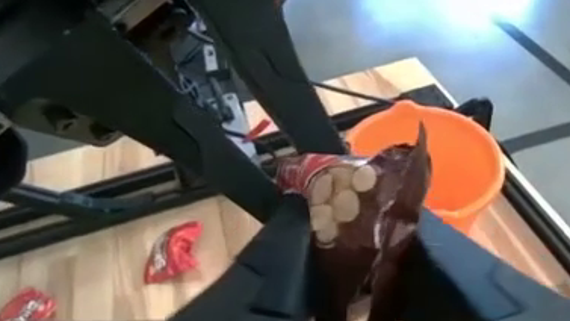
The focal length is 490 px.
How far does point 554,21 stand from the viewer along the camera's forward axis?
240.1 centimetres

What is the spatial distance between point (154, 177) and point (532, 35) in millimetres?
2250

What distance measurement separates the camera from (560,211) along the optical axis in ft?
5.113

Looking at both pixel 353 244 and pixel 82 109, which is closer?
pixel 353 244

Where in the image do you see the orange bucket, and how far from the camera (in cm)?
[445,161], 55.4 cm

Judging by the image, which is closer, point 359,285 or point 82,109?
point 359,285

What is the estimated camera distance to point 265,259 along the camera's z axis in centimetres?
7.6

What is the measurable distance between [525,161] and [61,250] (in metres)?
1.593

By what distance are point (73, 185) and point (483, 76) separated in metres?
1.899

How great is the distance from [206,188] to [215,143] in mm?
564

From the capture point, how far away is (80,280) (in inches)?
24.31

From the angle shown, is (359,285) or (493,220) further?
(493,220)

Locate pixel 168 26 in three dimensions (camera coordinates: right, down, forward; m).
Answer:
(-0.034, -0.040, 0.147)

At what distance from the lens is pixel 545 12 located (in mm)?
2475

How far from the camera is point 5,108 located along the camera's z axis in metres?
0.105

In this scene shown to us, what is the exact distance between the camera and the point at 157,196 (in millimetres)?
678

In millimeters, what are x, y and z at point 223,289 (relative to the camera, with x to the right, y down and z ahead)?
(-8, 17, 68)

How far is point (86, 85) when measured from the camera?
107mm
